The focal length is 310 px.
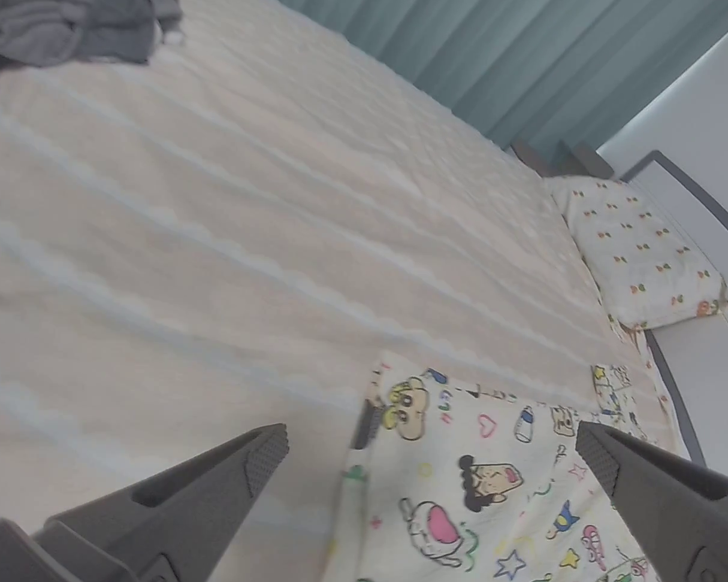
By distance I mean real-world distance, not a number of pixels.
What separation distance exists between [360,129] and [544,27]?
1.11 metres

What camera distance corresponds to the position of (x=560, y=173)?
123.2 cm

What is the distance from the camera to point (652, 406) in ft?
1.59

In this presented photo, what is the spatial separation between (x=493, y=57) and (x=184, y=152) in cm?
126.6

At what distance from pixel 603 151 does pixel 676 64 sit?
604 millimetres

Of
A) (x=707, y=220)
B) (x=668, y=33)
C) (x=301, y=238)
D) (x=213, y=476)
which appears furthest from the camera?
(x=668, y=33)

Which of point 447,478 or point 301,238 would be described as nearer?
point 447,478

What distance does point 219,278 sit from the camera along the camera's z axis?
213mm

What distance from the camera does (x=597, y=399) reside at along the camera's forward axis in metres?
0.36

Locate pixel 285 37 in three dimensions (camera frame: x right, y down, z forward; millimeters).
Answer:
(-197, -545, 563)

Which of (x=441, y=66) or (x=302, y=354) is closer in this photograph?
(x=302, y=354)

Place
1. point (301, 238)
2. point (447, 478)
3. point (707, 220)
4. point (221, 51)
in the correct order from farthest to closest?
1. point (707, 220)
2. point (221, 51)
3. point (301, 238)
4. point (447, 478)

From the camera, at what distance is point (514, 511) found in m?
0.20

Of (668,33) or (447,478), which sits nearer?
(447,478)

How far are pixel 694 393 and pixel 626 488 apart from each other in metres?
0.94

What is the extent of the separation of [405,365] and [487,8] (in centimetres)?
133.3

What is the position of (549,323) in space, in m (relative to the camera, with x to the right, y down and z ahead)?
(0.276, 0.052, 0.414)

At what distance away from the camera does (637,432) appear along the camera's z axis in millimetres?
361

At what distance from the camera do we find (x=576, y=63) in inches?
36.14

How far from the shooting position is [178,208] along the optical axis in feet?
0.74

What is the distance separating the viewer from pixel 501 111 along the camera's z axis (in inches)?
45.07

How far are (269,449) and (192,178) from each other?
0.24 m

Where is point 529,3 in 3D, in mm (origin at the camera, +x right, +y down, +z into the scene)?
(569, -1101, 779)
